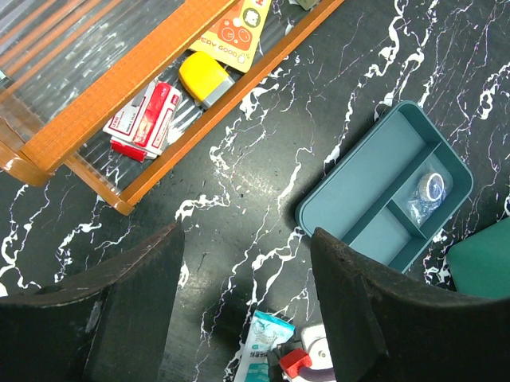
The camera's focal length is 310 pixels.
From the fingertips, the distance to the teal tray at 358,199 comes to 0.288 meters.
